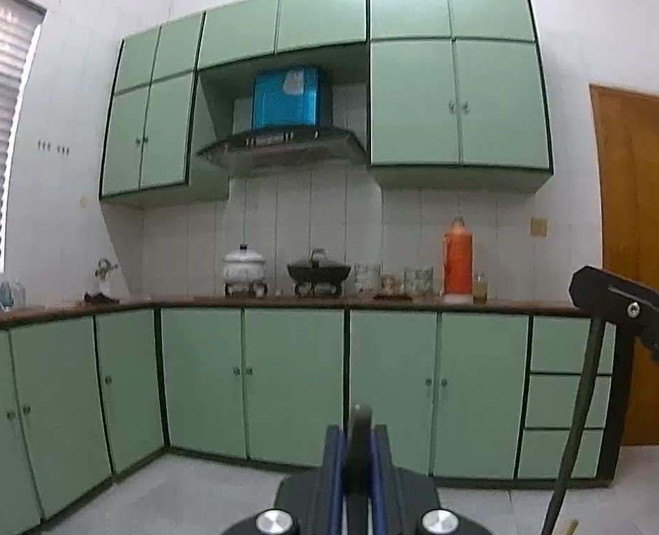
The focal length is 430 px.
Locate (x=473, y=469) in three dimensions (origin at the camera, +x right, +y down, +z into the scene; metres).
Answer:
(0.596, 0.826, 1.580)

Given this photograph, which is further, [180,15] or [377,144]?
[180,15]

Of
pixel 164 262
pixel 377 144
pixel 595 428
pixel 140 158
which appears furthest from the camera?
pixel 164 262

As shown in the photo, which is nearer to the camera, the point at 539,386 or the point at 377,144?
the point at 539,386

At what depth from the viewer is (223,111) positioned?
2424 mm

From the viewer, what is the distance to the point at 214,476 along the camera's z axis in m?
1.750

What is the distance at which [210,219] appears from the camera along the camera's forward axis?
8.355ft

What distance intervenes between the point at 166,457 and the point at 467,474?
4.780ft

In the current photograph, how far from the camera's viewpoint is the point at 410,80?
1.798 meters

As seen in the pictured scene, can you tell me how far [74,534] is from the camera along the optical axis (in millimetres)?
1137

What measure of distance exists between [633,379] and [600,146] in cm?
129.9

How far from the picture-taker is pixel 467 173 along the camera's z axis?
183.1 centimetres

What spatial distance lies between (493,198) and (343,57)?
104.9cm

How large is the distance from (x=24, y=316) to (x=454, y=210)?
199.2 cm

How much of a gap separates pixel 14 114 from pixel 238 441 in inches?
77.26

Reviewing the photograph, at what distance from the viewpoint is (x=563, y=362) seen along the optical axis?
1.500m

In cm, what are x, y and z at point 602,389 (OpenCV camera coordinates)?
(110.2, 45.9, 144.6)

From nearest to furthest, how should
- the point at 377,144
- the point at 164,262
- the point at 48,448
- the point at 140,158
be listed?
the point at 48,448 → the point at 377,144 → the point at 140,158 → the point at 164,262

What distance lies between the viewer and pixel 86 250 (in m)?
2.157

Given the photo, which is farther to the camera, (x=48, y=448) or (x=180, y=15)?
(x=180, y=15)

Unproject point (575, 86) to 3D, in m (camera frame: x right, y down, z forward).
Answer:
(1.345, -1.078, 2.013)

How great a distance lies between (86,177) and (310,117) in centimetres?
128.9

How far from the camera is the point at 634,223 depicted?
6.269 feet
